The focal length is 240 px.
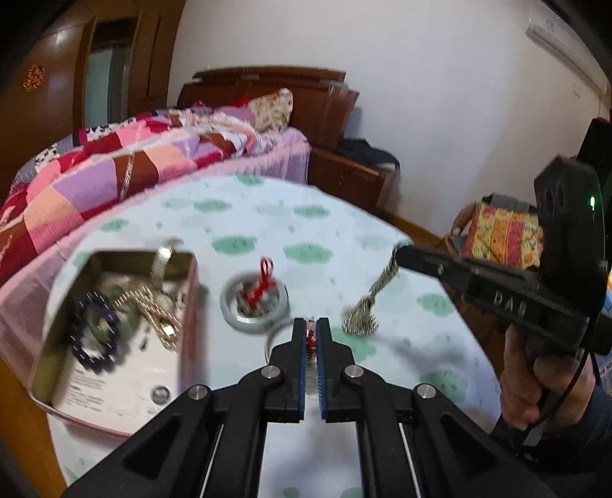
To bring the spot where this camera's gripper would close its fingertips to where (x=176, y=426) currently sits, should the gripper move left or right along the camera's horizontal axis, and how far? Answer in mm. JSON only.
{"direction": "left", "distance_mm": 40}

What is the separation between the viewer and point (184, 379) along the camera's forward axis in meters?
0.14

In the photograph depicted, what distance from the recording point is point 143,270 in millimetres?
237

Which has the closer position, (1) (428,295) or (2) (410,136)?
(1) (428,295)

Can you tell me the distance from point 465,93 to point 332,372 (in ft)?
6.19

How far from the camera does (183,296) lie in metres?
0.24

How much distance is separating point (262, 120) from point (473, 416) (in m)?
1.74

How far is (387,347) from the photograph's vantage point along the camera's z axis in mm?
238

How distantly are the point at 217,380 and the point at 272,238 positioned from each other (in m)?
0.23

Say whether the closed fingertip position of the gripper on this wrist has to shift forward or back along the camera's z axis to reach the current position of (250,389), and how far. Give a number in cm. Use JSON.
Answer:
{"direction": "back", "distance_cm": 6.2}

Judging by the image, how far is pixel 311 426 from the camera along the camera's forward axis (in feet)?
0.54

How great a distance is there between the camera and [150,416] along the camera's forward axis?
130mm

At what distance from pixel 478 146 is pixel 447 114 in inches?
12.26

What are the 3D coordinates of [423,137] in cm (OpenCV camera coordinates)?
(81.8, -90.4, 136.0)

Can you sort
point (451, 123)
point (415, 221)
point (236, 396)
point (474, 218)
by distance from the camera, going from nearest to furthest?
point (236, 396), point (474, 218), point (451, 123), point (415, 221)

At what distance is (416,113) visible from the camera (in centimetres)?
129.0

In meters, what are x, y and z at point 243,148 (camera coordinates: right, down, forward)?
(-0.342, -0.602, 1.093)

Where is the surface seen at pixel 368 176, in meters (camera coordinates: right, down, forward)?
(0.368, -0.542, 1.355)

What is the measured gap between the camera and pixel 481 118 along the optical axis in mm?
1067

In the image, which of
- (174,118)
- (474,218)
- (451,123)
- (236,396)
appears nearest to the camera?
(236,396)

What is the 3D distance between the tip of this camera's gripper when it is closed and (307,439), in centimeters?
11.2

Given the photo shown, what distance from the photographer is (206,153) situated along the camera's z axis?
3.095 ft

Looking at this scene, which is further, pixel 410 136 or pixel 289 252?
pixel 410 136

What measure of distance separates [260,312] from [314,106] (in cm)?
164.7

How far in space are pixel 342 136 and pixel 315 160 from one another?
0.28 m

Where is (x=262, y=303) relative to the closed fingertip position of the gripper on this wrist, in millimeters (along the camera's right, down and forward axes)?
(-50, 8, 120)

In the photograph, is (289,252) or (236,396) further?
(289,252)
